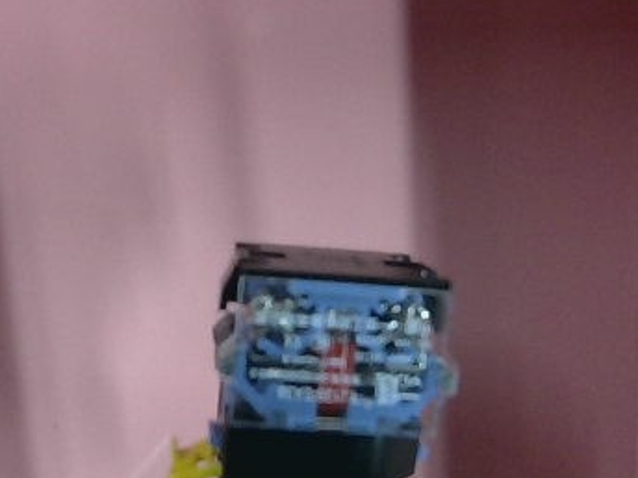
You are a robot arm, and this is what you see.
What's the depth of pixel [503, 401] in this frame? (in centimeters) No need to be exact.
22 centimeters

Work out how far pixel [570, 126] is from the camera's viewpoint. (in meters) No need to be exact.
0.21 meters

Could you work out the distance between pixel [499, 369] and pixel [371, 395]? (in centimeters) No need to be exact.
10 centimeters

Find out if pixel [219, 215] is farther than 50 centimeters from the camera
no

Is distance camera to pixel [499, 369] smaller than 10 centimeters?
no

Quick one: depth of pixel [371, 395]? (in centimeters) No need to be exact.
13 centimeters

